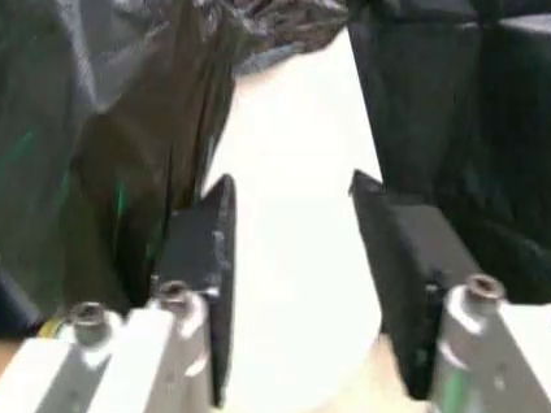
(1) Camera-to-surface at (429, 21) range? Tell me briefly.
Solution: 38.8 cm.
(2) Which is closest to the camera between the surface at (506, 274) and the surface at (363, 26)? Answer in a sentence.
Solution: The surface at (506, 274) is the nearer one.
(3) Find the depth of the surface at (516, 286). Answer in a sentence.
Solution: I'd say 32.4 cm.
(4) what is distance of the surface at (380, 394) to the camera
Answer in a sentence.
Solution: The camera is 47.6 cm from the surface at (380, 394).
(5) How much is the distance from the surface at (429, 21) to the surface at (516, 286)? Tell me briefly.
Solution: Somewhere around 18.6 cm.
